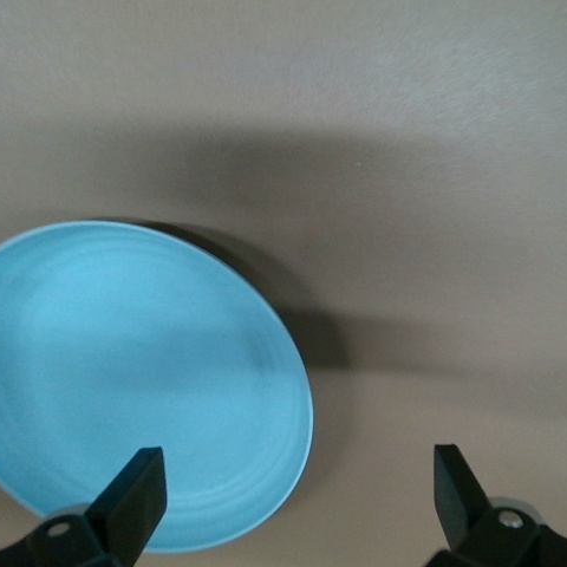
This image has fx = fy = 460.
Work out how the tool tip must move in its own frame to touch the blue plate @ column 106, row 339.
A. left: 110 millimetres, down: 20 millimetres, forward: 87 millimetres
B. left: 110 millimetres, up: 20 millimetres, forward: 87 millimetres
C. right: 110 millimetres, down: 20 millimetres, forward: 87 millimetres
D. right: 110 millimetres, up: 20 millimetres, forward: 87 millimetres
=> B. left: 110 millimetres, up: 20 millimetres, forward: 87 millimetres
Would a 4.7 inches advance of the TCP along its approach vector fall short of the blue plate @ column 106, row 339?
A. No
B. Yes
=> A. No
